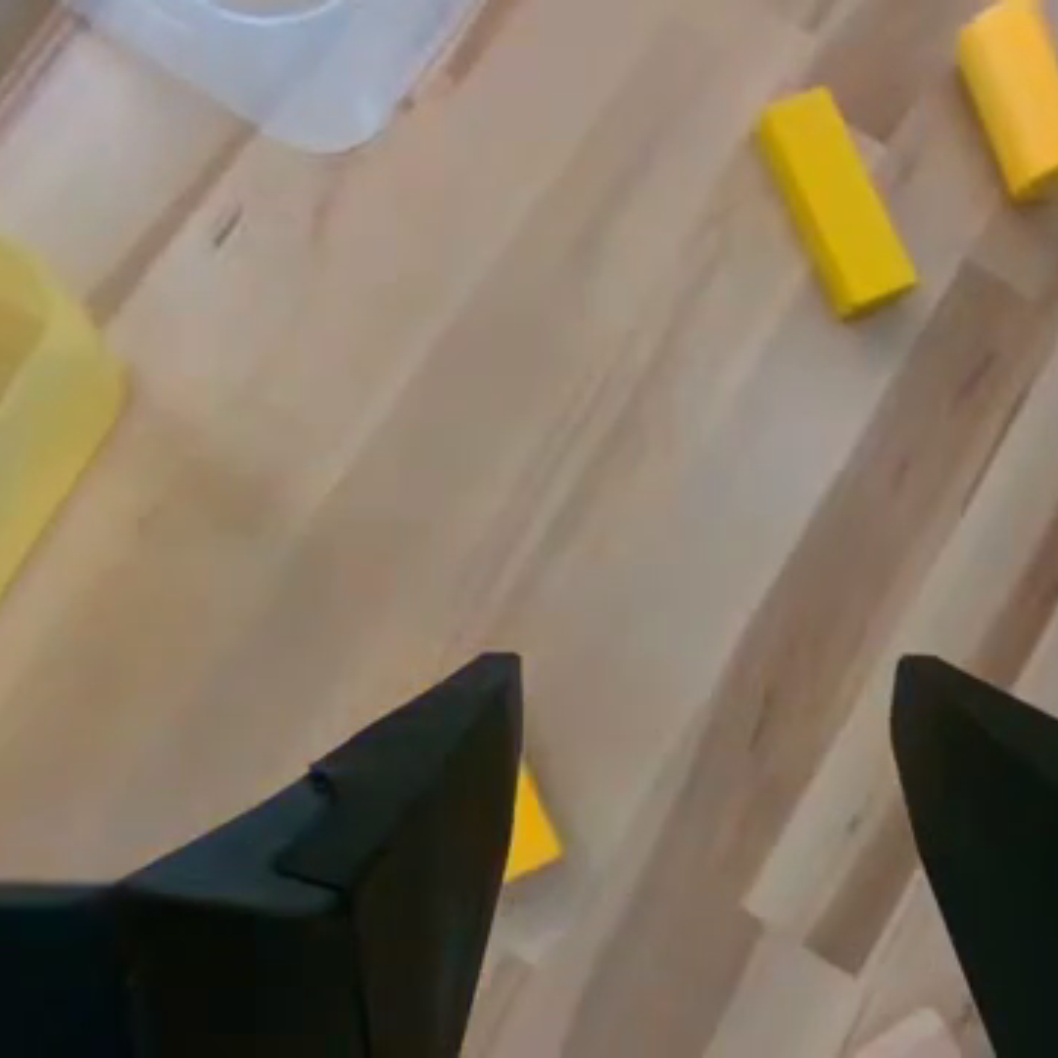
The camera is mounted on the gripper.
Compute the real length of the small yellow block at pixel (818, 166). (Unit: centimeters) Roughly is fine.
8 cm
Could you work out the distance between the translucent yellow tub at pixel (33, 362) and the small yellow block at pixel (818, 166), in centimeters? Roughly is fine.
24 cm
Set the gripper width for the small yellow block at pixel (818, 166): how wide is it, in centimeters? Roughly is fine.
3 cm
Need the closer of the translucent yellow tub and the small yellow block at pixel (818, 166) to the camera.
the translucent yellow tub
